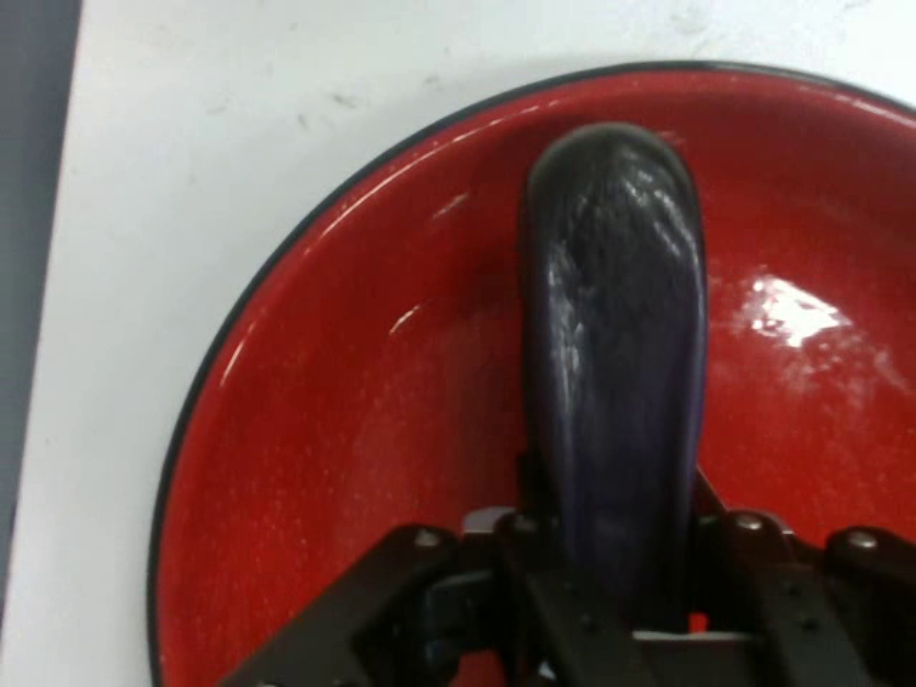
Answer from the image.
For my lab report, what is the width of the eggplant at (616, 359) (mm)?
Probably around 33 mm.
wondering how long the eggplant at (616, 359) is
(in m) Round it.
0.09 m end to end.
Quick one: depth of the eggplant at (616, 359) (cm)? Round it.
It's about 16 cm away.
